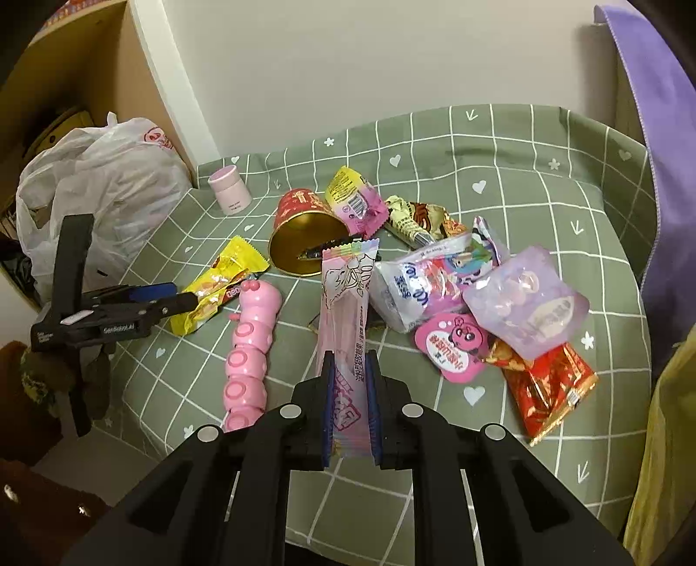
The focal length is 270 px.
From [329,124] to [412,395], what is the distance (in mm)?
340

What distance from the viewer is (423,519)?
0.041 metres

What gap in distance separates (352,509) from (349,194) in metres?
0.288

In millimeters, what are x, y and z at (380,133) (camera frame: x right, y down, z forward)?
(39, -193, 286)

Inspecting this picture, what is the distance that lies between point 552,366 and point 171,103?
0.568 m

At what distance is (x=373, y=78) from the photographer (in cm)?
24.8

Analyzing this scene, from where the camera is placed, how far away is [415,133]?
0.846 feet

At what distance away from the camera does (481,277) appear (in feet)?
0.565

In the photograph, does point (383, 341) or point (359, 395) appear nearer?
point (359, 395)

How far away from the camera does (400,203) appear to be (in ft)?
0.909

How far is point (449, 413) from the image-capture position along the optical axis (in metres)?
0.151

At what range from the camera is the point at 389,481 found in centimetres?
13.1

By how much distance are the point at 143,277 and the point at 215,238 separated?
0.129m

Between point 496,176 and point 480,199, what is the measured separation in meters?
0.032

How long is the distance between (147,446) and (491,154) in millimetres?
441

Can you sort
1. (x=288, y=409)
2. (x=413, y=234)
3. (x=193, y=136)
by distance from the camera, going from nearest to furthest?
(x=288, y=409) < (x=413, y=234) < (x=193, y=136)

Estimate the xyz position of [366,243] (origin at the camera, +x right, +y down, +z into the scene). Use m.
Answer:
(0.010, -0.028, 0.148)

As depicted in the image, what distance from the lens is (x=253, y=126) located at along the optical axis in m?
0.348

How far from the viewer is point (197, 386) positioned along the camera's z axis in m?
0.198

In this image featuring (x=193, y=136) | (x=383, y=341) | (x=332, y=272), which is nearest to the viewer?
(x=332, y=272)

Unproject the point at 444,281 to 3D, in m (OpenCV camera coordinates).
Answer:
(0.067, -0.008, 0.179)

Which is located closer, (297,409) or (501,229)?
(297,409)

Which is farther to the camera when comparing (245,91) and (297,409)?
(245,91)
